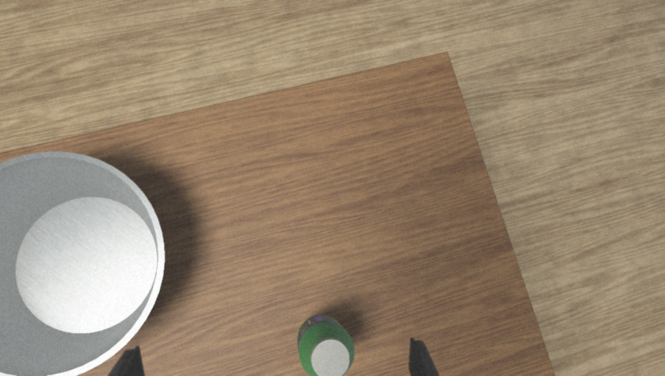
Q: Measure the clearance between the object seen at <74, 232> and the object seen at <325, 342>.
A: 13 cm
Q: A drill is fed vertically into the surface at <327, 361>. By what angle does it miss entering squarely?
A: 0 deg
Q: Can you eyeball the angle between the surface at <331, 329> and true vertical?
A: 27 deg
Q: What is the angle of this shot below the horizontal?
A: 79 deg
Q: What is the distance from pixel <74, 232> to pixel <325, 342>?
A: 28 cm
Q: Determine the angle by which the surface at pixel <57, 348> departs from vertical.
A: 17 deg
